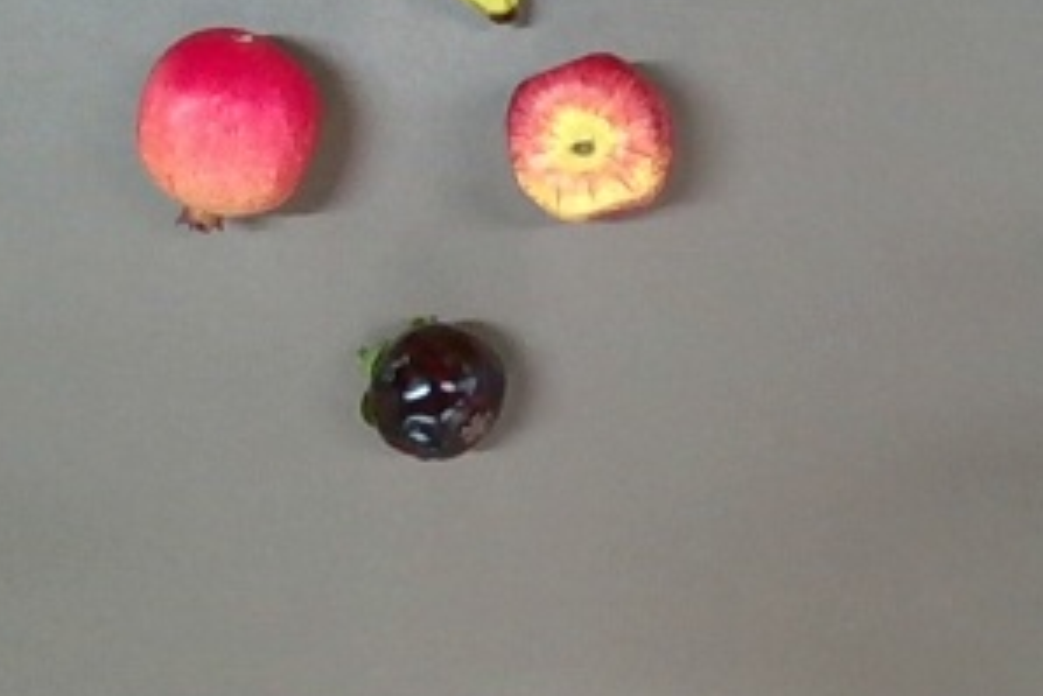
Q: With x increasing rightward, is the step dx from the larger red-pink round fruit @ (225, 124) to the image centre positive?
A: Yes.
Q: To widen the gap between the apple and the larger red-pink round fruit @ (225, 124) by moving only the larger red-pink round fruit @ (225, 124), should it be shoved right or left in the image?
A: Left.
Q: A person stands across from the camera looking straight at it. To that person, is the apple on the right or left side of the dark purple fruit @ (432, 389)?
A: Left.
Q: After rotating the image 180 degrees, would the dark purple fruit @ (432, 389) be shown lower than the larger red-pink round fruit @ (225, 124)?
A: No.
